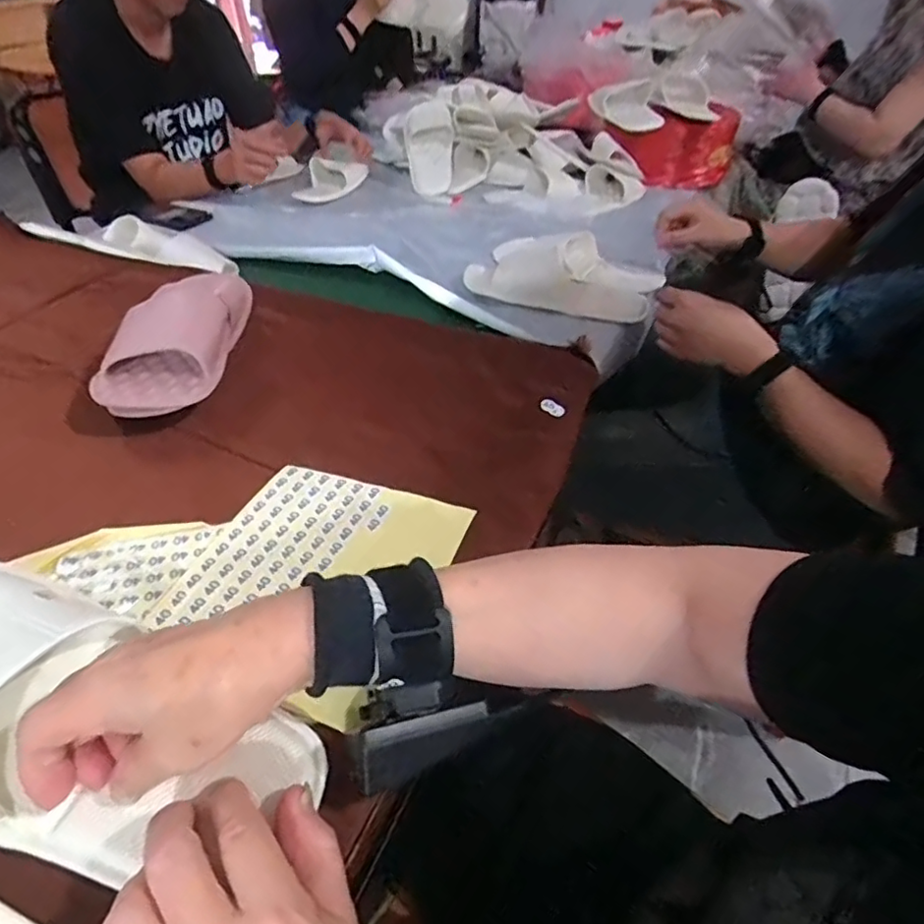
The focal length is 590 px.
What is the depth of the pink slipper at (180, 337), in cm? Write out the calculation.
Edge pixels: (213, 273), (136, 418)
Real size across the view ≈ 15.3 cm
Size in the image = √((213 - 136)² + (418 - 273)²) = 164 px
Distance = focal length · real size / size in the image = 590 · 15.3 / 164 = 55.0 cm
